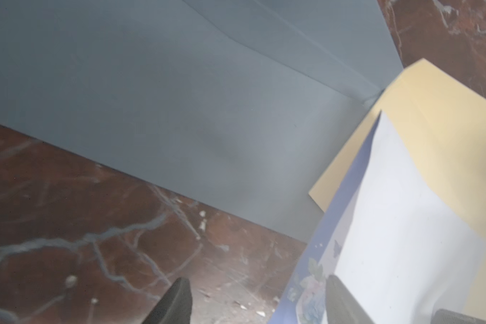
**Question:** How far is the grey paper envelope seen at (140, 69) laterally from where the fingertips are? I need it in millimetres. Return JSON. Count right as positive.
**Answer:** {"right_mm": -57}

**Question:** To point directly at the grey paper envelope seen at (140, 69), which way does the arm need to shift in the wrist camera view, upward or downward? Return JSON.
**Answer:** {"estimate": "up"}

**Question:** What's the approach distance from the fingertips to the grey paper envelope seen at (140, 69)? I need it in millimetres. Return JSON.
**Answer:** {"estimate_mm": 57}

